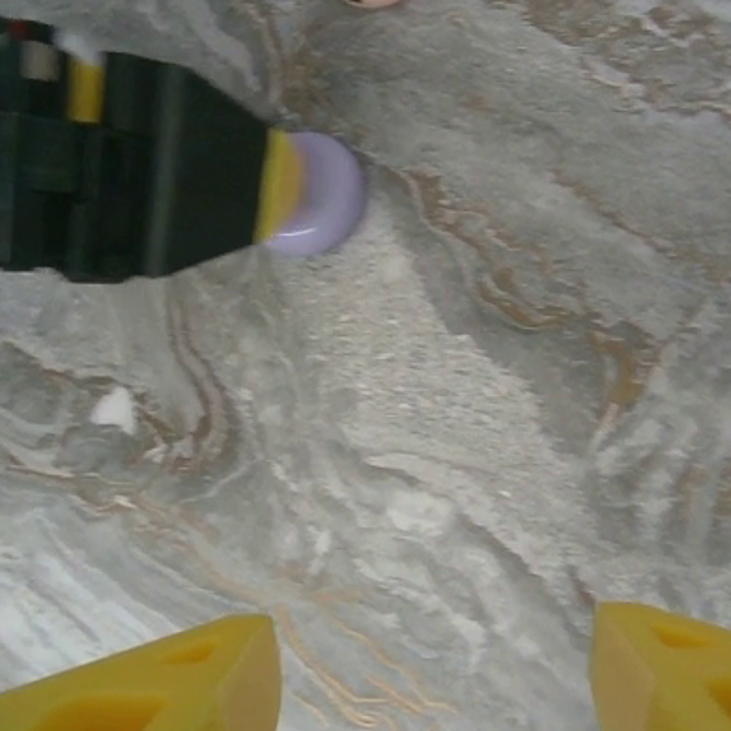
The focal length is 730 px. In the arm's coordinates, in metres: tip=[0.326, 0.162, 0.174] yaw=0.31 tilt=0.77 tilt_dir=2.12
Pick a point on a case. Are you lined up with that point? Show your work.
Case: pixel (318, 191)
Where the gripper would land, going straight down: (538, 602)
Error right in the image ≈ -0.073 m
Error up in the image ≈ 0.147 m
Image right, in the arm's axes = (cos(yaw), sin(yaw)) = (cos(0.31), sin(0.31)) = (0.952, 0.305)
Image up, in the arm's axes = (-sin(yaw), cos(yaw)) = (-0.305, 0.952)
Move = error right * image right + error up * image up = -0.073 * (0.952, 0.305) + 0.147 * (-0.305, 0.952) = (-0.114, 0.118) m
Target = tip + move = (0.326, 0.162) + (-0.114, 0.118) = (0.212, 0.280) m
Distance to move = sqrt((-0.114)^2 + 0.118^2) = 0.164 m
Lined up (within 0.02 m)? 0.164 >= 0.02, so no
